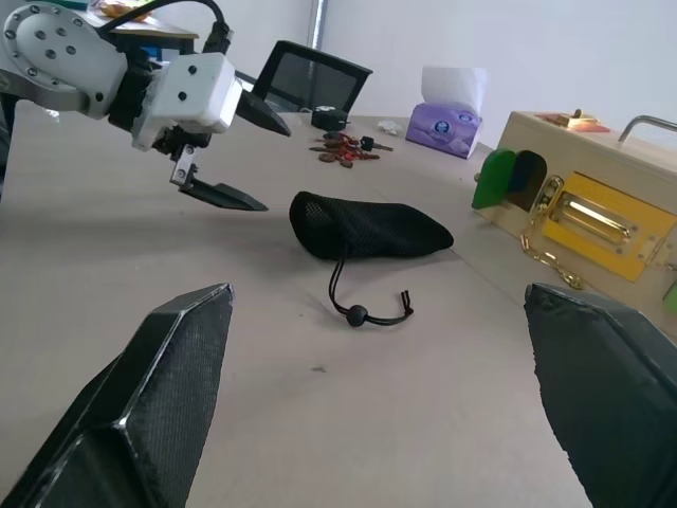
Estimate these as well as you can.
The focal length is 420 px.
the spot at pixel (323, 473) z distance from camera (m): 0.212
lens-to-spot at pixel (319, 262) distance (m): 0.372
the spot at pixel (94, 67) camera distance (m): 0.279
